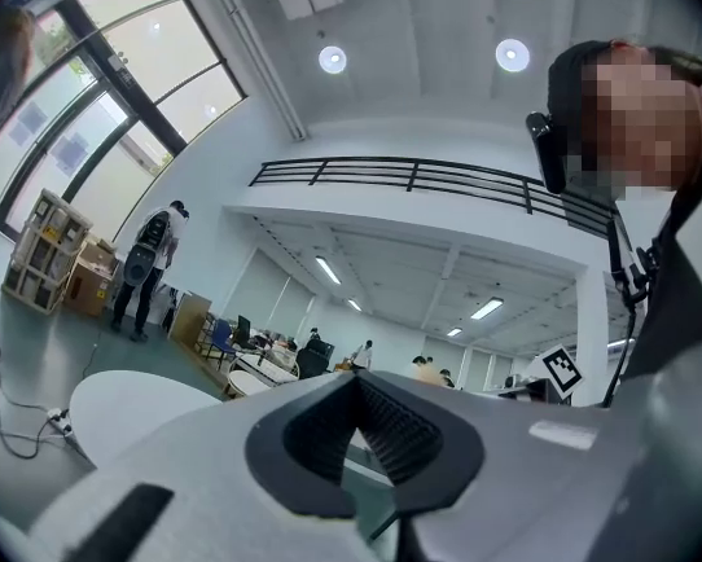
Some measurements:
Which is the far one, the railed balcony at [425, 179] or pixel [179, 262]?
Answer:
pixel [179, 262]
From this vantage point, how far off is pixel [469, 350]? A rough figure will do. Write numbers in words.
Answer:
five hundred thirty-four centimetres
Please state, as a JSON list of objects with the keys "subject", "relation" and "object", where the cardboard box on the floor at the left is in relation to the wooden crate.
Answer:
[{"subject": "cardboard box", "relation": "next to", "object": "wooden crate"}]
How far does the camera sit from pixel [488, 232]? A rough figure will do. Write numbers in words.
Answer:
one hundred sixty-seven centimetres
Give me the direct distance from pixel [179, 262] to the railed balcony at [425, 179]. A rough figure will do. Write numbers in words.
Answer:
four hundred nineteen centimetres
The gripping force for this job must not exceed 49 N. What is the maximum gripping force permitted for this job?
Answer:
49 N
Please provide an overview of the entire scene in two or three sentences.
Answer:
The scene is a spacious room with white walls, a greenish floor and tall dark-framed windows at the left. A person wearing a backpack stands near a crate and boxes, while other people are among the tables and equipment farther back. A person with a blurred face is close to the camera at the right, and a dark gripper occupies the foreground.
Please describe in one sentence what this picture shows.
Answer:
The picture shows a wide-angle view, past a dark gripper, of a large white indoor workspace with an upper railed level, tables, boxes and several people.
